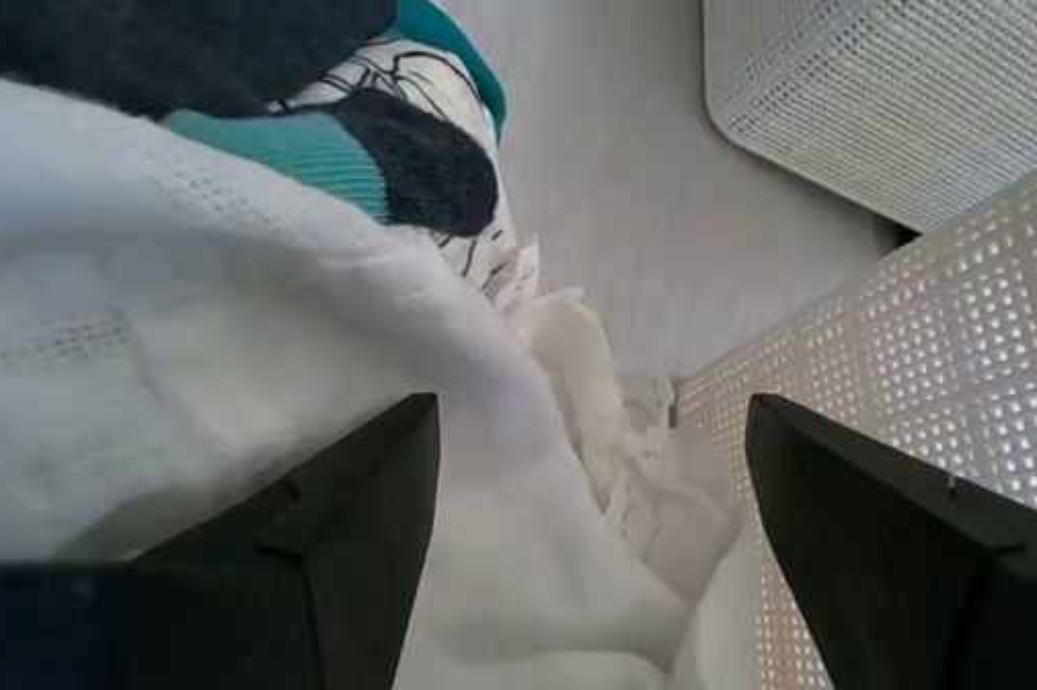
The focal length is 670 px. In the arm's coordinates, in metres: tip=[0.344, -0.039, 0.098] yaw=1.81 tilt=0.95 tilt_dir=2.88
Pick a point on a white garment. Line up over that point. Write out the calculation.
White garment: at (120, 218)
Where the gripper would land: (493, 472)
Error right in the picture ≈ -0.072 m
Error up in the picture ≈ 0.007 m
Picture right, in the arm's axes = (cos(yaw), sin(yaw)) = (cos(1.81), sin(1.81)) = (-0.237, 0.972)
Picture up, in the arm's axes = (-sin(yaw), cos(yaw)) = (-0.972, -0.237)
Move = error right × picture right + error up × picture up = -0.072 × (-0.237, 0.972) + 0.007 × (-0.972, -0.237) = (0.010, -0.072) m
New position = tip + move = (0.344, -0.039) + (0.010, -0.072) = (0.354, -0.111) m
Distance to move = √(0.010² + (-0.072)²) = 0.073 m
Lined up to begin with (within 0.02 m)? 0.073 ≥ 0.02, so no
